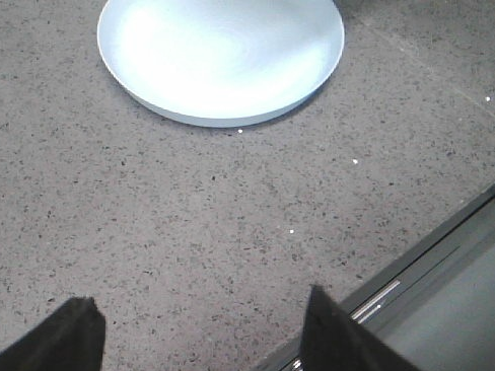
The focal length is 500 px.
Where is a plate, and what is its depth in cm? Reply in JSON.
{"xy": [207, 63], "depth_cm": 37.8}
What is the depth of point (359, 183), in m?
0.324
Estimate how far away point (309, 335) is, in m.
0.117
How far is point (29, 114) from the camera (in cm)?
35.7
